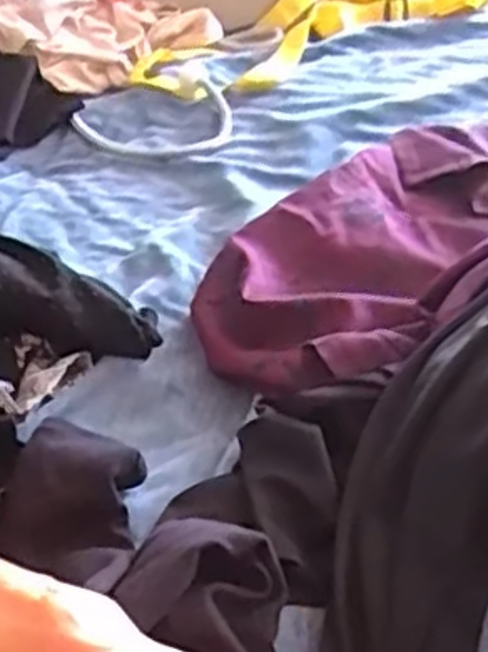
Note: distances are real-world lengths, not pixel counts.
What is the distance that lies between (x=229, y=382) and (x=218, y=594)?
0.642ft

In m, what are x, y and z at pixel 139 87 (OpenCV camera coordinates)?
(-0.097, -0.218, 0.902)

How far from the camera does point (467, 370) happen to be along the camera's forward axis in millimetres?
473

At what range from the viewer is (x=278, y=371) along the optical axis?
1.827ft

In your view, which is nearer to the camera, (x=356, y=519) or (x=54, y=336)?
(x=356, y=519)

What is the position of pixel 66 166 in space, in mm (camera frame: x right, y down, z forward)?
(-153, -136, 828)

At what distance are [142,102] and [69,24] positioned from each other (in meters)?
0.123

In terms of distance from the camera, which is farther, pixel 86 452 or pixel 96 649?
pixel 86 452

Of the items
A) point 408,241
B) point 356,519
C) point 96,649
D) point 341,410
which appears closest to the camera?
point 96,649

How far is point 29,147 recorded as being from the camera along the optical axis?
2.757 ft

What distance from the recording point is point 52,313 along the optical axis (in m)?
0.559

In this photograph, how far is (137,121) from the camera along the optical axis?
34.18 inches

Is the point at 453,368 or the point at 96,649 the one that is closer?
the point at 96,649

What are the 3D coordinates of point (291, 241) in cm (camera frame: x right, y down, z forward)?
(3.1, -5.5, 64.5)

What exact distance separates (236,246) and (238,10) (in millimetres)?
465

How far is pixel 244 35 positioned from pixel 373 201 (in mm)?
389

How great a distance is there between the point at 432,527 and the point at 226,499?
0.366 ft

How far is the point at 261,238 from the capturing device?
644mm

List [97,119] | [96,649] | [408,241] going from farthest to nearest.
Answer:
[97,119]
[408,241]
[96,649]

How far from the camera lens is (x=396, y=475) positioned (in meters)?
0.448

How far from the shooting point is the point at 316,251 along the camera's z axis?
63.9 centimetres

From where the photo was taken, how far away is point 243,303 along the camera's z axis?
1.929 feet

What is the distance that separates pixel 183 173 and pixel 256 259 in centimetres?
19.3
